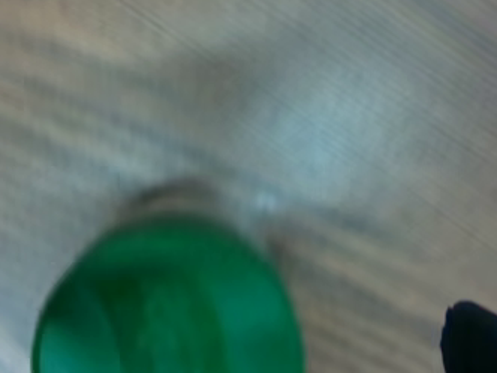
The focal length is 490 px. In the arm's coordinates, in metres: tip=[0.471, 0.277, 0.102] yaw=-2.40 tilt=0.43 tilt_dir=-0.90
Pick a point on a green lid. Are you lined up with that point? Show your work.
Green lid: at (166, 342)
Where the gripper would land: (208, 296)
Error right in the image ≈ -0.009 m
Error up in the image ≈ -0.010 m
Image right, in the arm's axes = (cos(yaw), sin(yaw)) = (cos(-2.40), sin(-2.40)) = (-0.737, -0.675)
Image up, in the arm's axes = (-sin(yaw), cos(yaw)) = (0.675, -0.737)
Move = error right × image right + error up × image up = -0.009 × (-0.737, -0.675) + (-0.010) × (0.675, -0.737) = (0.000, 0.013) m
Goal = tip + move = (0.471, 0.277) + (0.000, 0.013) = (0.471, 0.290) m
Distance to move = √(0.000² + 0.013²) = 0.013 m
Lined up (within 0.02 m)? 0.013 < 0.02, so yes
